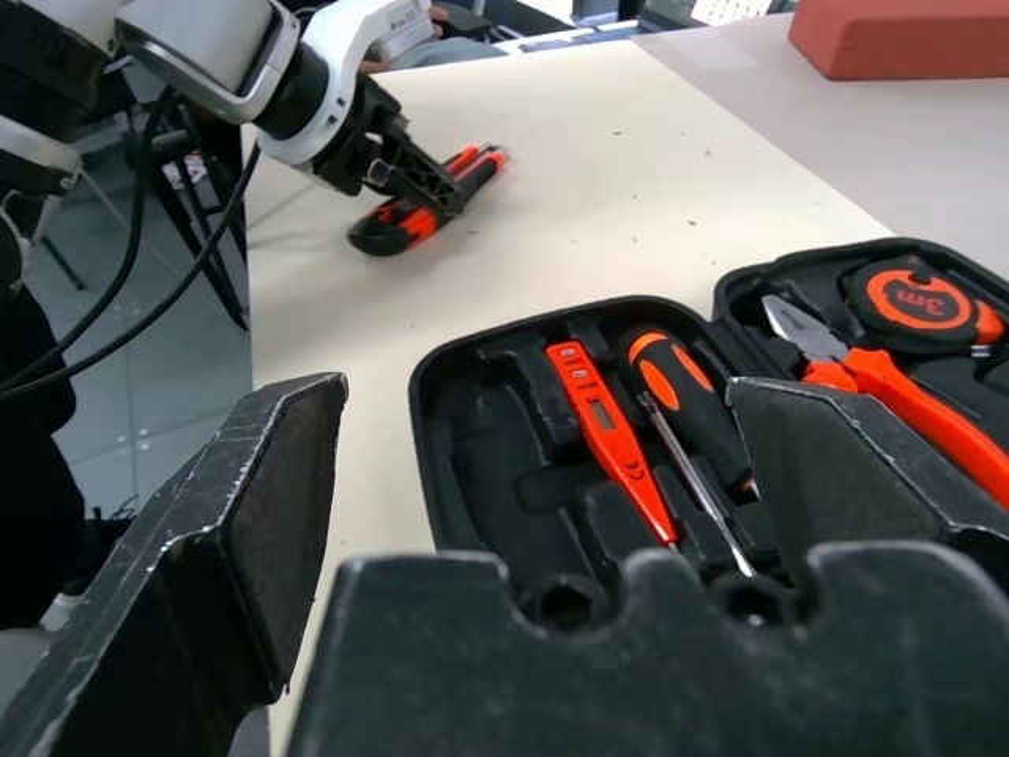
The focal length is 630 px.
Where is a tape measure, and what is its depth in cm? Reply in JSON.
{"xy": [915, 295], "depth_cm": 29.2}
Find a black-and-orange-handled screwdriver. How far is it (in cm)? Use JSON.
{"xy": [686, 395], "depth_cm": 26.0}
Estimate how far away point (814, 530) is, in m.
0.078
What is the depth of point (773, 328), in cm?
29.3
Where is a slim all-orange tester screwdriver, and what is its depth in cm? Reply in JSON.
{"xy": [590, 415], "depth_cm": 25.7}
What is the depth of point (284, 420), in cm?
7.4
